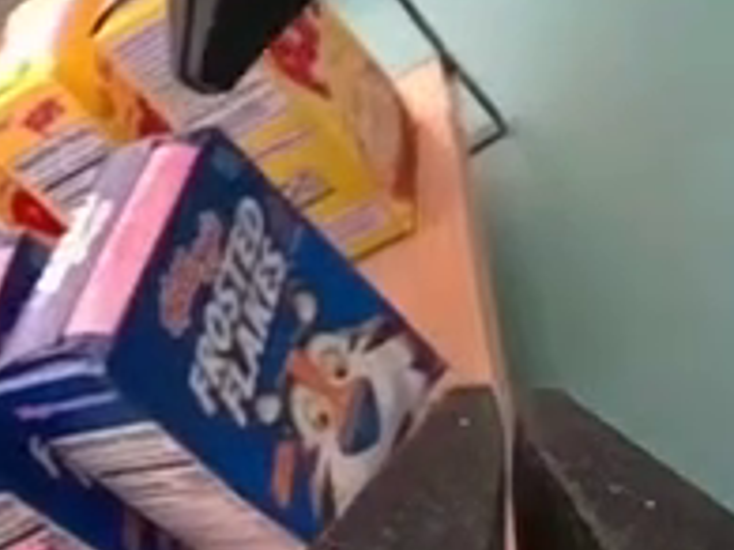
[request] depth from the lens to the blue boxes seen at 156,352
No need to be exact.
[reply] 0.26 meters
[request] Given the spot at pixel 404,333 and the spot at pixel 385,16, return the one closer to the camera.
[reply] the spot at pixel 404,333
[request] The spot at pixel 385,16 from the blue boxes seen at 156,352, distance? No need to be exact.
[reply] 0.42 meters
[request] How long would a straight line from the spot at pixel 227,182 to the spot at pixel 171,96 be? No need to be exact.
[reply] 0.11 meters
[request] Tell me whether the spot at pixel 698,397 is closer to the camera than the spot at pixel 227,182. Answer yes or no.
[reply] no
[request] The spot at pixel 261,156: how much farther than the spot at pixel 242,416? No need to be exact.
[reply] 0.13 meters
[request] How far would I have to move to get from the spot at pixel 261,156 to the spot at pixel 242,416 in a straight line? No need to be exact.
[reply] 0.15 meters
